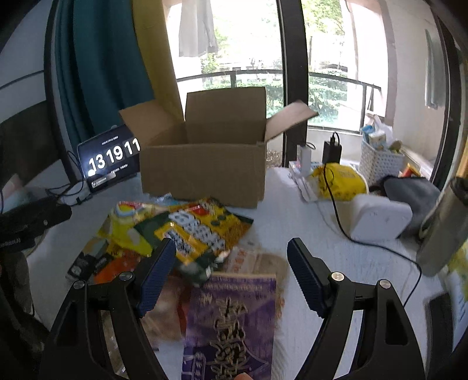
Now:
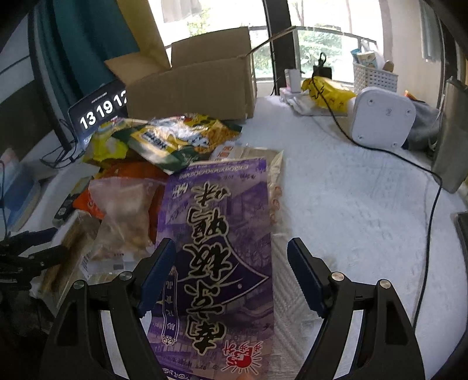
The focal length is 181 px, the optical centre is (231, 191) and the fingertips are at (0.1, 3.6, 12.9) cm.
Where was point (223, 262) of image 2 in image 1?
[240, 356]
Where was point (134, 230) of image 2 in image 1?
[168, 326]
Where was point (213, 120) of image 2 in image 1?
[229, 216]
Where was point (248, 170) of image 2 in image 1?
[262, 291]
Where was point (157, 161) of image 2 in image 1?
[182, 269]
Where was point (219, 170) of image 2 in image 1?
[239, 289]
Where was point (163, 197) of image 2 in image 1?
[190, 301]
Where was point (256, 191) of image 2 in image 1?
[266, 308]
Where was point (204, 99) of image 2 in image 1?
[218, 184]
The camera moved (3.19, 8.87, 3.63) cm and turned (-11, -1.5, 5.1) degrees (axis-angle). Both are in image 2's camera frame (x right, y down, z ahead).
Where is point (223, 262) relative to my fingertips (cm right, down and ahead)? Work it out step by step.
Same point in image 1: (240, 356)
Lens distortion: too large to triangulate
Estimated depth: about 11.8 cm
Right of the camera: about -0.5 cm
Down from the camera: about 4.9 cm
Offset = (right, down, depth) - fingertips = (-0.5, 4.9, 11.8) - (0.1, 3.6, 12.9) = (-0.6, 1.3, -1.1) cm
Between the fingers? yes
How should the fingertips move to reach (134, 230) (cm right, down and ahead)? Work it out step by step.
Same point in image 1: (168, 326)
Lens distortion: large, but it mostly cancels out here
Corrected for the turn = (168, 326) rotated by (11, 1.5, -5.1) degrees = (189, 282)
Shift in x = 189 - 134 = 55 px
Pixels from centre = 189 - 231 = -42 px
Depth = (focal length * move right - pixels from centre * move ahead) / shift = (181 * 3.19 - (-42) * 3.63) / 55 = (577.39 - (-152.46)) / 55 = 729.85 / 55 = 13.3 cm
Right of the camera: about -8.0 cm
Down from the camera: about 3.3 cm
Offset = (right, down, depth) - fingertips = (-8.0, 3.3, 13.3) - (0.1, 3.6, 12.9) = (-8.1, -0.3, 0.4) cm
Between the fingers? no
